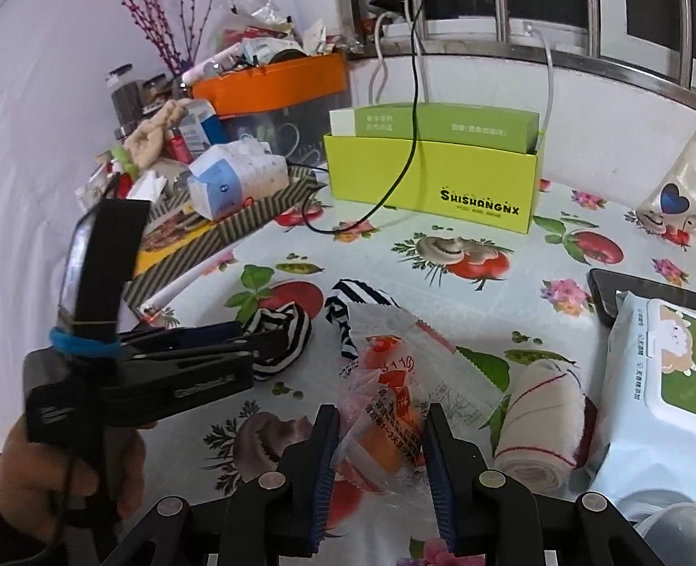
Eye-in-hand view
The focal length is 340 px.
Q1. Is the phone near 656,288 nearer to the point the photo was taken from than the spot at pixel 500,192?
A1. Yes.

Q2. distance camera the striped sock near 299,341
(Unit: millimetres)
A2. 258 millimetres.

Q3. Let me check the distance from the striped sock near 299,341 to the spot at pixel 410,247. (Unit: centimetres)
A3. 16 centimetres.

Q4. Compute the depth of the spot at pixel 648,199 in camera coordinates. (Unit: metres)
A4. 0.34 metres.

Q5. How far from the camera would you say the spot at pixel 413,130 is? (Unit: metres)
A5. 0.33 metres.

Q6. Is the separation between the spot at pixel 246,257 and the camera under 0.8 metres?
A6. Yes.

